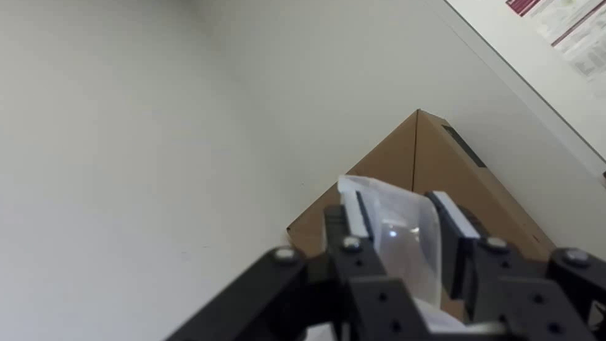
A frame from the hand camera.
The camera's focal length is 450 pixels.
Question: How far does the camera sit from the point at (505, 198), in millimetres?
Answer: 1017

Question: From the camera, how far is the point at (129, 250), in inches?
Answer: 36.1

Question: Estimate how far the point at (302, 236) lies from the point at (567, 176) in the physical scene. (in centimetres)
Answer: 68.9

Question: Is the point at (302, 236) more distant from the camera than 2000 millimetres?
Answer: No

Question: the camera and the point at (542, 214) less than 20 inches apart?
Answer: No

